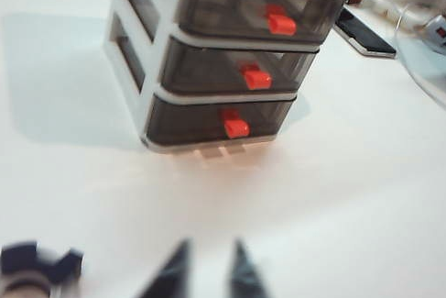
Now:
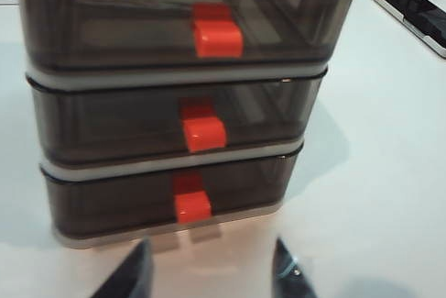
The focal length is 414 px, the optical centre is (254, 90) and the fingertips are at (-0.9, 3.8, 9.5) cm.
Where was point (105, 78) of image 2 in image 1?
[214, 41]
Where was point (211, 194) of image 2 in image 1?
[247, 122]
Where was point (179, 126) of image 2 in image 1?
[238, 76]
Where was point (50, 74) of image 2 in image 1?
[189, 36]
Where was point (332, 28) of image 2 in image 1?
[328, 25]
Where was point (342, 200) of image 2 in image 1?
[311, 136]
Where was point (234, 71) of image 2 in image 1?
[277, 44]
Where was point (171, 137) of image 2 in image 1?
[230, 83]
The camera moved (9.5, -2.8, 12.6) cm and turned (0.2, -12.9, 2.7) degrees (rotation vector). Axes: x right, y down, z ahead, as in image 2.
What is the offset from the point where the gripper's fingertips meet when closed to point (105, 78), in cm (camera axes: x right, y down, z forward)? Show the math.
In image 1: (214, 41)
Lens distortion: small
With the camera's turn undone = (214, 41) rotated by (-0.2, 12.9, -2.7) degrees = (305, 42)
Shift in x = 305 − 105 = 200 px
Pixels from centre = 305 − 254 = 51 px
Depth = (focal length × move right − pixels from centre × move ahead) ÷ shift = (414 × 9.5 − 51 × 12.6) ÷ 200 = (3933 − 642.6) ÷ 200 = 3290.4 ÷ 200 = 16.5 cm
Right of the camera = (x − centre x) × depth ÷ focal length = (105 − 254) × 16.5 ÷ 414 = -5.9 cm
Down from the camera = (y − centre y) × depth ÷ focal length = (78 − 90) × 16.5 ÷ 414 = -0.5 cm
Offset = (right, down, depth) − fingertips = (-5.9, -0.5, 16.5) − (-0.9, 3.8, 9.5) = (-5.0, -4.3, 7.0) cm
Between the fingers? no
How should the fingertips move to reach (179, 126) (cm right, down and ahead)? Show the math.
In image 1: (238, 76)
Lens distortion: small
With the camera's turn undone = (238, 76) rotated by (-0.2, 12.9, -2.7) degrees = (331, 76)
Shift in x = 331 − 179 = 152 px
Pixels from centre = 331 − 254 = 77 px
Depth = (focal length × move right − pixels from centre × move ahead) ÷ shift = (414 × 9.5 − 77 × 12.6) ÷ 152 = (3933 − 970.2) ÷ 152 = 2962.8 ÷ 152 = 19.5 cm
Right of the camera = (x − centre x) × depth ÷ focal length = (179 − 254) × 19.5 ÷ 414 = -3.5 cm
Down from the camera = (y − centre y) × depth ÷ focal length = (126 − 90) × 19.5 ÷ 414 = 1.7 cm
Offset = (right, down, depth) − fingertips = (-3.5, 1.7, 19.5) − (-0.9, 3.8, 9.5) = (-2.6, -2.1, 10.0) cm
Between the fingers? no
